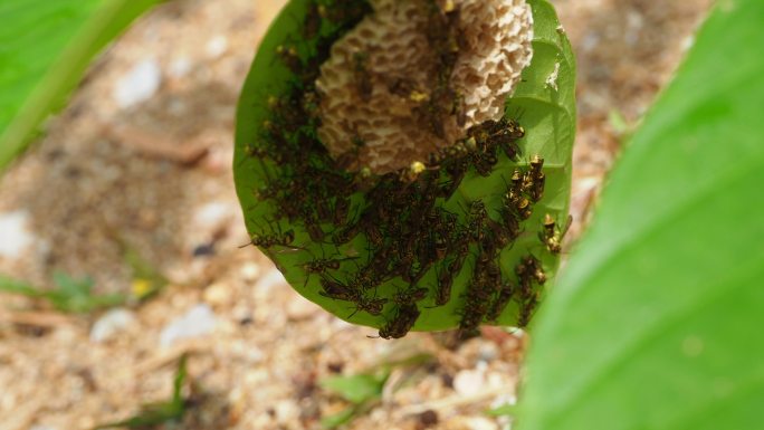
<question>how long the small green plant near <364, 389> in real life
Answer in millimetres.</question>
<answer>45 millimeters</answer>
<question>Camera-to-pebble near <189, 325> range? Answer in millimetres.</question>
<answer>522 millimeters</answer>
<question>Grasp planning: width of the green leaf near <356, 387>? Answer in millimetres.</question>
<answer>10 millimeters</answer>
<question>Let's figure out how wide the wasp near <273, 239> is. Answer in millimetres.</question>
<answer>5 millimeters</answer>
<question>Estimate the physical length of the wasp near <273, 239> from the picture. Answer in millimetres.</question>
<answer>15 millimeters</answer>
<question>wondering how long the pebble near <189, 325> is
Answer in millimetres.</question>
<answer>25 millimeters</answer>
<question>ok so the small green plant near <364, 389> and the wasp near <273, 239>, which one is further away from the camera in this shot</question>
<answer>the small green plant</answer>
